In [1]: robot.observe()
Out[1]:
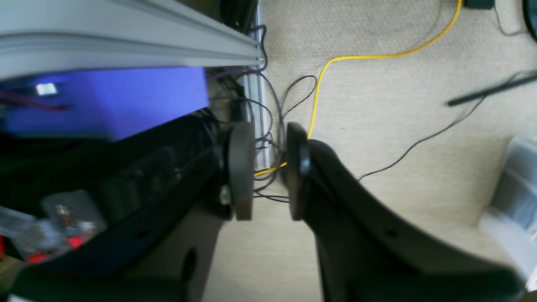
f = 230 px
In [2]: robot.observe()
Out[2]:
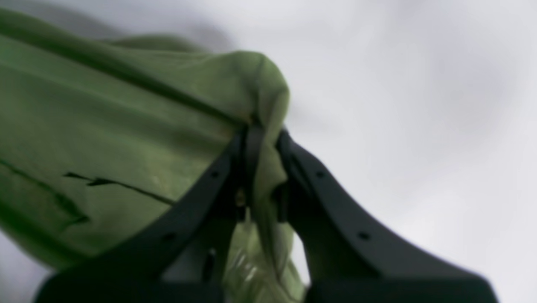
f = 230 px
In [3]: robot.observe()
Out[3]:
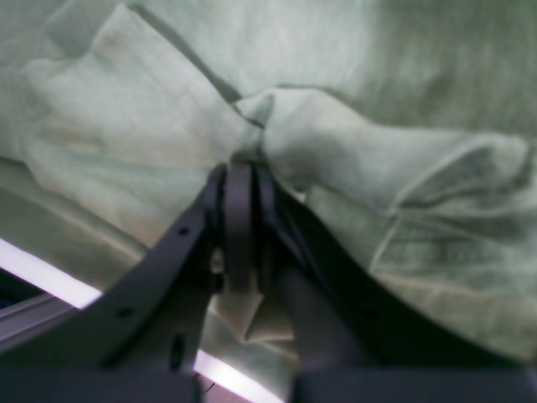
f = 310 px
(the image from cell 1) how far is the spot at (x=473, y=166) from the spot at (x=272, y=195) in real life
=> around 73.9 cm
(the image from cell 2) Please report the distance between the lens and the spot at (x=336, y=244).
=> around 6.2 cm
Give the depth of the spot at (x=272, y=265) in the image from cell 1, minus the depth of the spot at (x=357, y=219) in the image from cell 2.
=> 102.7 cm
